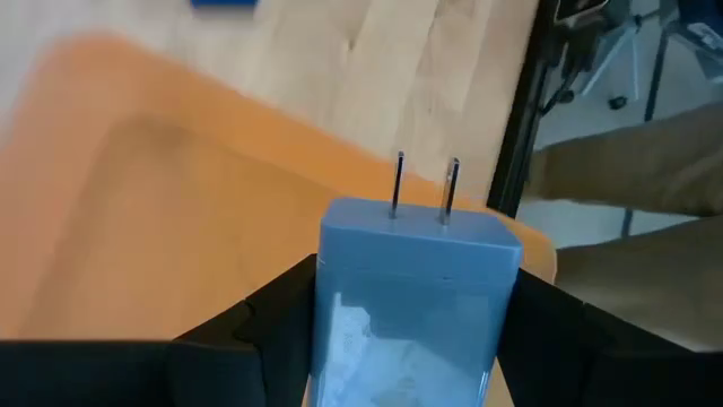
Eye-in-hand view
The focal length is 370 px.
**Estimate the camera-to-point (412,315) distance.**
Somewhere near 82 mm.

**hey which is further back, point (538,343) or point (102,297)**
Point (102,297).

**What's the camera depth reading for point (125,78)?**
I'd estimate 178 mm.

